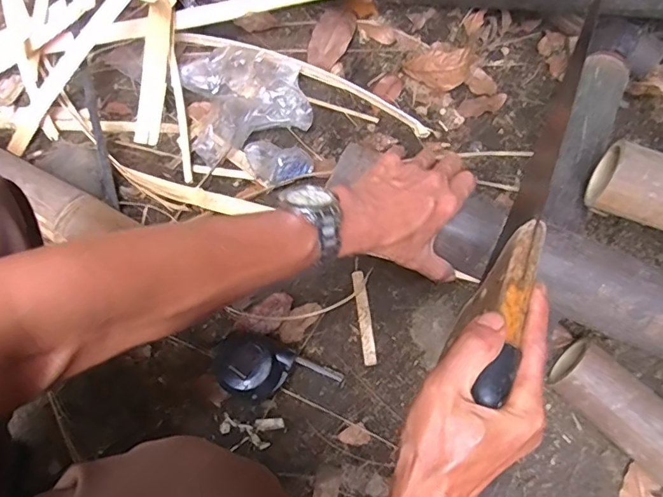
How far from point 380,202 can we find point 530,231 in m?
0.113

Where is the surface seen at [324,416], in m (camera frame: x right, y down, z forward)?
(-0.007, 0.187, 0.567)

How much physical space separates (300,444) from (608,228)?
45.4 cm

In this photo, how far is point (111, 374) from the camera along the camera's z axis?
58.4 cm

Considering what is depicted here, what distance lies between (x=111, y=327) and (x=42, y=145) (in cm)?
57.6

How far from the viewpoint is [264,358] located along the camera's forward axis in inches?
21.54

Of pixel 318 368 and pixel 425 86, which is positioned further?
pixel 425 86

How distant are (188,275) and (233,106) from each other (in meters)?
0.470

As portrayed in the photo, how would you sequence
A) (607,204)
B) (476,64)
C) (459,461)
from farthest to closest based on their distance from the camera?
(476,64)
(607,204)
(459,461)

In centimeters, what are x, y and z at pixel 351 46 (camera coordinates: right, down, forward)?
(3.1, -31.1, 78.6)

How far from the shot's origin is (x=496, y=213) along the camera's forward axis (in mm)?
455

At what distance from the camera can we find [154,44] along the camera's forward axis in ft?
2.356

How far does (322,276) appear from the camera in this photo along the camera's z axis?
2.013 ft

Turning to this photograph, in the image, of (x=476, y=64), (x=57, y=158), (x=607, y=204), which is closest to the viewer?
(x=607, y=204)

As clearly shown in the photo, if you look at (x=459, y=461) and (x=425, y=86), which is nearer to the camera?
(x=459, y=461)

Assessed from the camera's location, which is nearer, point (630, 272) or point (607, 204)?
point (630, 272)

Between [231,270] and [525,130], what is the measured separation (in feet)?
1.844

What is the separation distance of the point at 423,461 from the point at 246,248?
0.166 metres

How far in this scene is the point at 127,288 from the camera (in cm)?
26.6

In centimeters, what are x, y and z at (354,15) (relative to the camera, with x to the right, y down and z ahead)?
(3.5, -36.3, 79.4)

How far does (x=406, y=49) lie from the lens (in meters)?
0.779

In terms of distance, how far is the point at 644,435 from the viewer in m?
0.496

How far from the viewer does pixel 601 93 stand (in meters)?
0.644
